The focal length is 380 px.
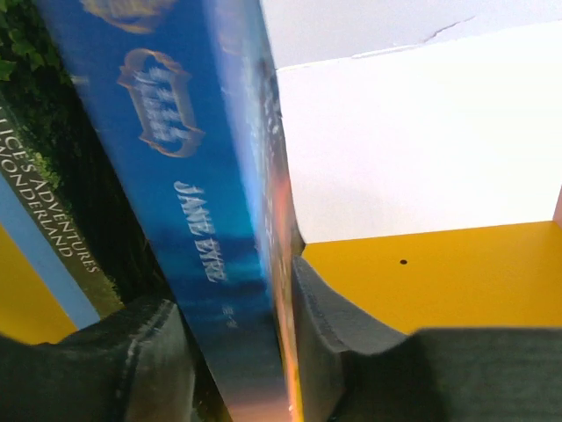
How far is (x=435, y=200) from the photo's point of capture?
1.756 ft

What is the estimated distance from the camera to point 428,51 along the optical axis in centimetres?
60.3

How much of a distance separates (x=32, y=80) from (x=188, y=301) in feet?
0.21

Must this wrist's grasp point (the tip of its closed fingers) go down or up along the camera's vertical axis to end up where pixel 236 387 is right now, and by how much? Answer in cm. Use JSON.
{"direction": "down", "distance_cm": 3.6}

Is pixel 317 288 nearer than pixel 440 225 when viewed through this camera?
Yes

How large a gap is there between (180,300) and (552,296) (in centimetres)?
27.1

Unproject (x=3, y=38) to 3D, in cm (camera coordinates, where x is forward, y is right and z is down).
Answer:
(7.8, -5.9, -3.7)

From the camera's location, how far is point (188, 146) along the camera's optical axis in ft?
0.23

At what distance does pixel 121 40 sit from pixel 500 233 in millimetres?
333

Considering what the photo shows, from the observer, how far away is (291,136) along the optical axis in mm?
606

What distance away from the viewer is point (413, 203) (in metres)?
0.54

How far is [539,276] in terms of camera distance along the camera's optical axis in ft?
0.91

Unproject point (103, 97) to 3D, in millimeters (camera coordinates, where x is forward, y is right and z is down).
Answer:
(65, -31, -20)

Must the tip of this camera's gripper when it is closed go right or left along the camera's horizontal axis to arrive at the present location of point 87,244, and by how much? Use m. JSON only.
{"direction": "left", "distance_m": 0.039}

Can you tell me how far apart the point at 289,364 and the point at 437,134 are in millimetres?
519

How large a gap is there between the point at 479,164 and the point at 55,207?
0.56m

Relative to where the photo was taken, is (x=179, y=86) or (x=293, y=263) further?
(x=293, y=263)

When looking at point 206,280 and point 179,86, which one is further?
point 206,280

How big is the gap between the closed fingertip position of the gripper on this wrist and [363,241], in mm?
208

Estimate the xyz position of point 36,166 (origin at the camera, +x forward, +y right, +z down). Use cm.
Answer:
(8.6, -5.8, -1.0)

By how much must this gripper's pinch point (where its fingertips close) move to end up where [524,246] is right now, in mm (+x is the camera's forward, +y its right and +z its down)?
(154, 204, 7)

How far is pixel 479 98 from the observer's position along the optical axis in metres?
0.56

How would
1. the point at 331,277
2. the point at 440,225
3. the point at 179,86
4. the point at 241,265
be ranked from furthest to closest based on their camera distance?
the point at 440,225 → the point at 331,277 → the point at 241,265 → the point at 179,86

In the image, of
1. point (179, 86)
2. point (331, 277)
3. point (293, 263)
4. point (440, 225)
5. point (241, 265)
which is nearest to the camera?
point (179, 86)

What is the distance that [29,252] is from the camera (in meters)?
0.11

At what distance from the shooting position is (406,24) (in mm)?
584
